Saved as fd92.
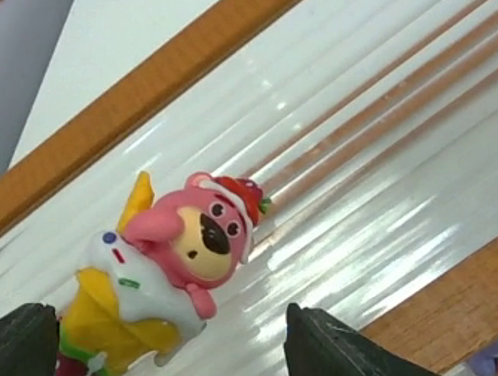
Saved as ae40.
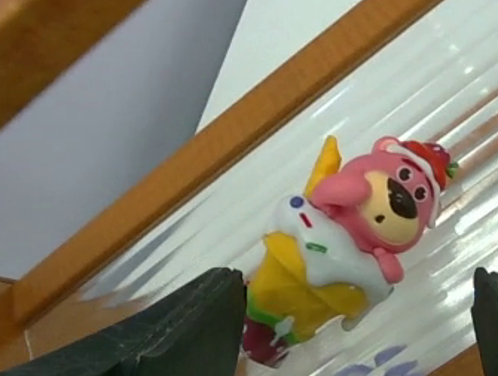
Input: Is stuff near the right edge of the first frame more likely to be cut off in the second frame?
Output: yes
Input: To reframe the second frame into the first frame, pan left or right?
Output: right
